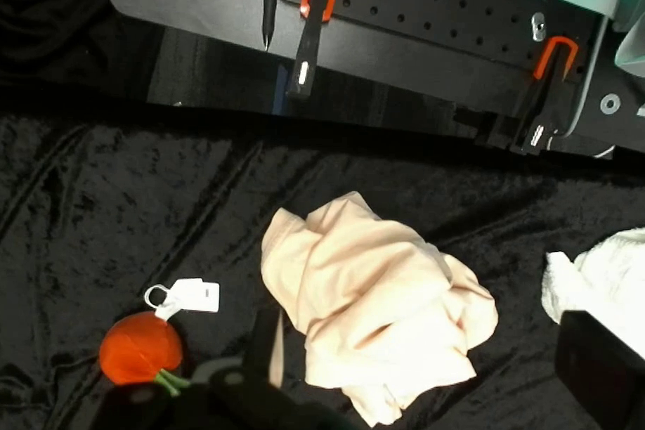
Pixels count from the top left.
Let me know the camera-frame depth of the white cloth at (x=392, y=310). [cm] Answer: 47.3 centimeters, roughly.
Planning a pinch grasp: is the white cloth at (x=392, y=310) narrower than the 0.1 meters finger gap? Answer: No
